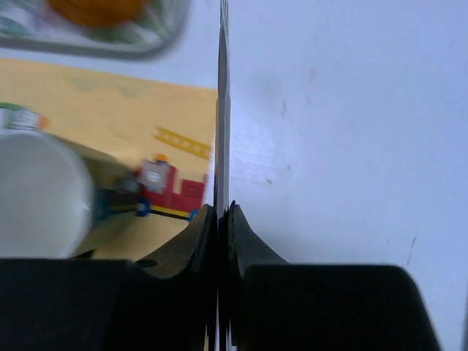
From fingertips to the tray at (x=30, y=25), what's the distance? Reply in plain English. The tray at (x=30, y=25) is 27.6 cm away.
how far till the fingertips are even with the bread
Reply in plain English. About 20.0 cm.
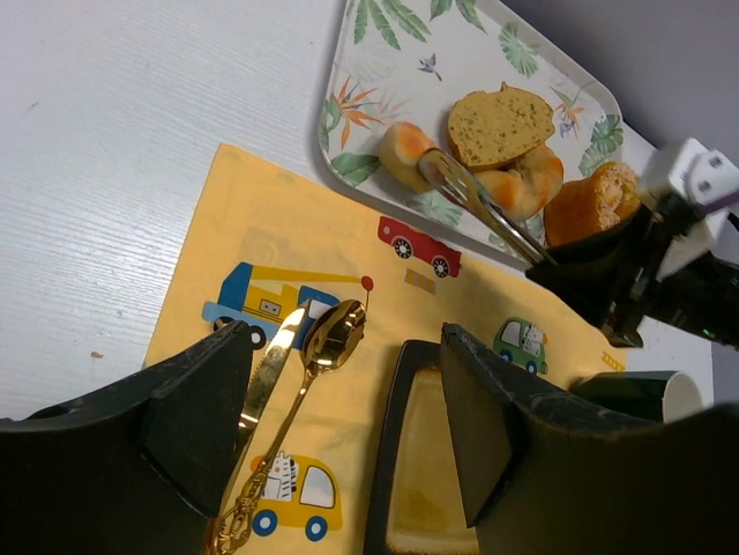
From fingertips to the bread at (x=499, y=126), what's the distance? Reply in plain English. The bread at (x=499, y=126) is 38.4 cm away.
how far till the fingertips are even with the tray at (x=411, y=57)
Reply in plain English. About 39.7 cm.
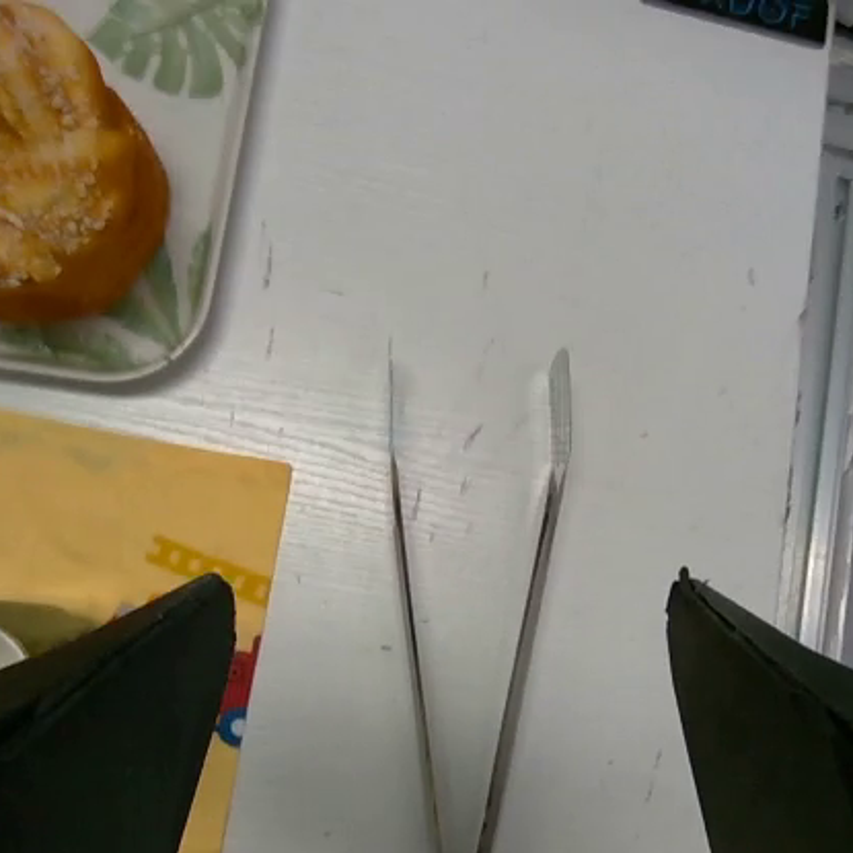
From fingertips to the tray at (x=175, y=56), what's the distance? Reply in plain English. The tray is 35.7 cm away.
